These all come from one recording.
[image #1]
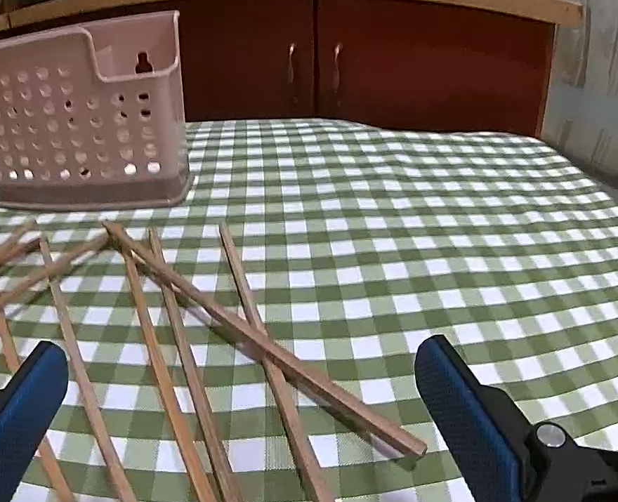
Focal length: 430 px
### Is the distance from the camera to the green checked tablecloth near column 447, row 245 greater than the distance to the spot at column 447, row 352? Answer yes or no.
Yes

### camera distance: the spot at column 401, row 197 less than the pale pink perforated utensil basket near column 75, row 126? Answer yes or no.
No

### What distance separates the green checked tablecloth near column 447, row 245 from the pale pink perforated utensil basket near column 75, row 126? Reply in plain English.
The distance separating the green checked tablecloth near column 447, row 245 and the pale pink perforated utensil basket near column 75, row 126 is roughly 28 cm.

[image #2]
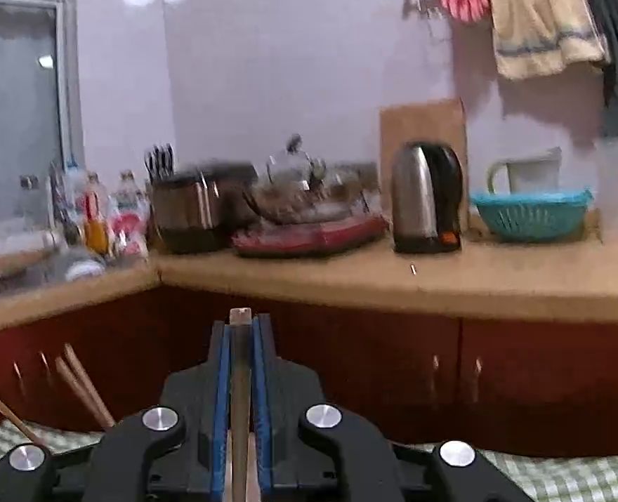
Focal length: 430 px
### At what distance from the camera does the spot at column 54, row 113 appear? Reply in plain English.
The spot at column 54, row 113 has a depth from the camera of 145 cm.

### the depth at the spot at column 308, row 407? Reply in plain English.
The camera sees the spot at column 308, row 407 at a depth of 9 cm.

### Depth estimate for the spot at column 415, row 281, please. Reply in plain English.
Seen from the camera, the spot at column 415, row 281 lies at a depth of 69 cm.

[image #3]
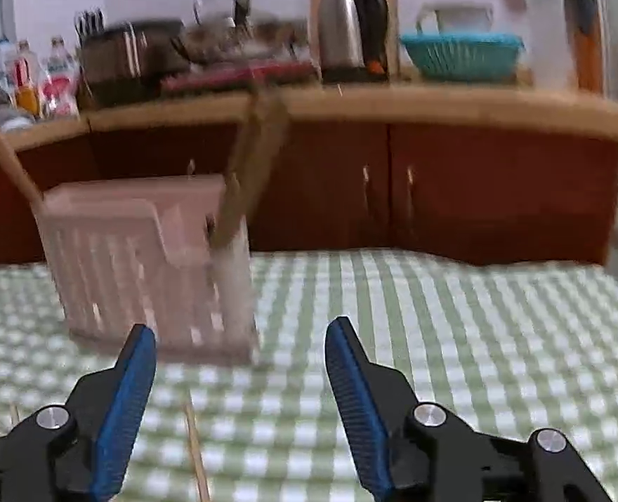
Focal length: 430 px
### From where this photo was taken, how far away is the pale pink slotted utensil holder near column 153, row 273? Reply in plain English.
From the viewpoint of this photo, the pale pink slotted utensil holder near column 153, row 273 is 31 cm away.

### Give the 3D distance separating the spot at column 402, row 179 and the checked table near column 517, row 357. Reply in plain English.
The vector from the spot at column 402, row 179 to the checked table near column 517, row 357 has a length of 38 cm.

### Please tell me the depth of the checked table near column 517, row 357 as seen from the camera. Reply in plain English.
The camera sees the checked table near column 517, row 357 at a depth of 34 cm.

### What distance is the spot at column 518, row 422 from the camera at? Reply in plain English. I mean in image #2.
The spot at column 518, row 422 has a depth from the camera of 60 cm.

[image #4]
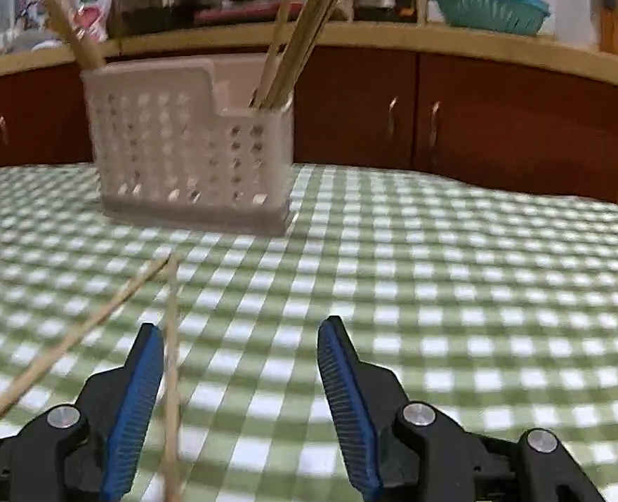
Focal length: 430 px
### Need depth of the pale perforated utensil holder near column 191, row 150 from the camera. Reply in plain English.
The camera sees the pale perforated utensil holder near column 191, row 150 at a depth of 34 cm.

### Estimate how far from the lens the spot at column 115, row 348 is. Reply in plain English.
The camera sees the spot at column 115, row 348 at a depth of 23 cm.

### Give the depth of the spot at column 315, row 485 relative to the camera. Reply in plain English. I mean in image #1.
From the lens, the spot at column 315, row 485 is about 15 cm away.

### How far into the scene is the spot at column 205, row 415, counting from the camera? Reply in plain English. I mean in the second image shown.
The camera sees the spot at column 205, row 415 at a depth of 8 cm.

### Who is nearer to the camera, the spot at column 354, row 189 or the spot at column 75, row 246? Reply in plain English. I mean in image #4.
The nearer to the camera, of the spot at column 354, row 189 and the spot at column 75, row 246, is the spot at column 75, row 246.

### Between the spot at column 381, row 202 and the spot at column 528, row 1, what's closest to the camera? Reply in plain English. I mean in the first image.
The spot at column 381, row 202 and the spot at column 528, row 1 differ in depth, and the closer of them is the spot at column 381, row 202.

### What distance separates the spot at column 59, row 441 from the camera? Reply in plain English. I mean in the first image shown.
The camera depth at the spot at column 59, row 441 is 15 cm.

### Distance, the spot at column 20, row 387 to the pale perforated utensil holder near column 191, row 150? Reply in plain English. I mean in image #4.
The segment joining the spot at column 20, row 387 and the pale perforated utensil holder near column 191, row 150 has a length of 23 cm.

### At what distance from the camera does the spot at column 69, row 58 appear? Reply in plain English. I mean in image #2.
The spot at column 69, row 58 has a depth from the camera of 137 cm.

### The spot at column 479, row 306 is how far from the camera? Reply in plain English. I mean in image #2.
The spot at column 479, row 306 has a depth from the camera of 60 cm.

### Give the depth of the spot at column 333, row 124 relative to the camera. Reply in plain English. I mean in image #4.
Judging by eye, the spot at column 333, row 124 is 75 cm from the camera.

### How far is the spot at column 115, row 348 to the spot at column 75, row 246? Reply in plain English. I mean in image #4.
Going straight from the spot at column 115, row 348 to the spot at column 75, row 246 covers 15 cm.

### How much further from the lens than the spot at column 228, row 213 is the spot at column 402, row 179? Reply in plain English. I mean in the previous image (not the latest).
Relative to the spot at column 228, row 213, the spot at column 402, row 179 is further back by 38 cm.

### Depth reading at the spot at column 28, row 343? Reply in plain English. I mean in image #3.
The spot at column 28, row 343 lies at roughly 37 cm from the camera.

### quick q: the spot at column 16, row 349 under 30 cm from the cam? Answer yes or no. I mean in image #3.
No

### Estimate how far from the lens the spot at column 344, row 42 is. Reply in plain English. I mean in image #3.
Seen from the camera, the spot at column 344, row 42 lies at a depth of 80 cm.

